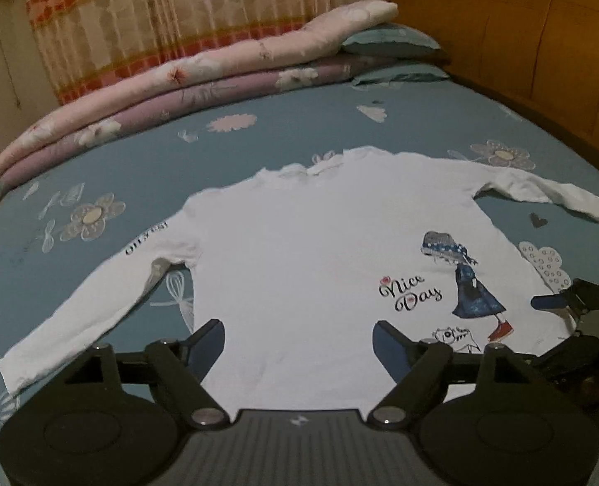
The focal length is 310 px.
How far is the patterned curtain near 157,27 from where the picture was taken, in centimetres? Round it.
177 cm
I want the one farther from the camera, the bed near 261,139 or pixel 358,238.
the bed near 261,139
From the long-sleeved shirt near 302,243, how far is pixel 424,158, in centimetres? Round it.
33 cm
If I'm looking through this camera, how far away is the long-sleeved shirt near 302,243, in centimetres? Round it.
44 cm
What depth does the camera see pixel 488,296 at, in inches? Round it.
13 in
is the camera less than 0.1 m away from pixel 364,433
yes
